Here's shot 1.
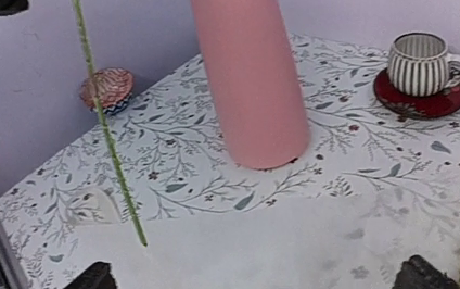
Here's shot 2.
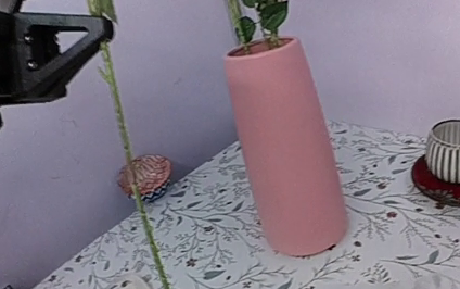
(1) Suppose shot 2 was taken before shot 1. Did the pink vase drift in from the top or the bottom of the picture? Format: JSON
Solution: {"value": "the bottom"}
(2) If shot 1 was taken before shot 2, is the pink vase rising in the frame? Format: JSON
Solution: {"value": "no"}
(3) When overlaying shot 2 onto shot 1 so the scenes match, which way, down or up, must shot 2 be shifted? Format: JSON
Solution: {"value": "up"}
